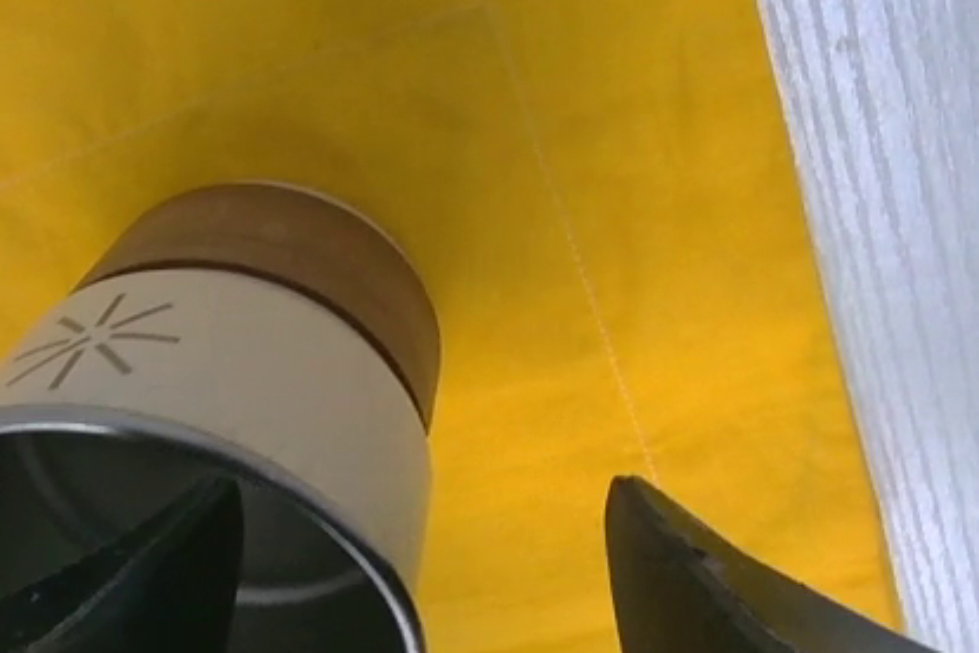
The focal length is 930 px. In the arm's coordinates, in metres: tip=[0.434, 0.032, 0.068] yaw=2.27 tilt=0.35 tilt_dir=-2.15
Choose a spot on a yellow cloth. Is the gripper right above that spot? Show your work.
Yellow cloth: at (457, 13)
Going straight down, the gripper lands at: (421, 490)
Error right in the image ~ 0.001 m
Error up in the image ~ 0.065 m
Image right, in the arm's axes = (cos(yaw), sin(yaw)) = (cos(2.27), sin(2.27)) = (-0.644, 0.765)
Image up, in the arm's axes = (-sin(yaw), cos(yaw)) = (-0.765, -0.644)
Move = error right * image right + error up * image up = 0.001 * (-0.644, 0.765) + 0.065 * (-0.765, -0.644) = (-0.050, -0.041) m
Goal = tip + move = (0.434, 0.032) + (-0.050, -0.041) = (0.384, -0.009) m
Length of the move = sqrt((-0.050)**2 + (-0.041)**2) = 0.065 m
Lined up (within 0.02 m)? 0.065 >= 0.02, so no
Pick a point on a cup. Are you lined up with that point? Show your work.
Cup: at (251, 334)
Going straight down, the gripper lands at: (421, 490)
Error right in the image ~ -0.023 m
Error up in the image ~ 0.032 m
Image right, in the arm's axes = (cos(yaw), sin(yaw)) = (cos(2.27), sin(2.27)) = (-0.644, 0.765)
Image up, in the arm's axes = (-sin(yaw), cos(yaw)) = (-0.765, -0.644)
Move = error right * image right + error up * image up = -0.023 * (-0.644, 0.765) + 0.032 * (-0.765, -0.644) = (-0.010, -0.038) m
Goal = tip + move = (0.434, 0.032) + (-0.010, -0.038) = (0.424, -0.006) m
Length of the move = sqrt((-0.010)**2 + (-0.038)**2) = 0.039 m
Lined up (within 0.02 m)? 0.039 >= 0.02, so no
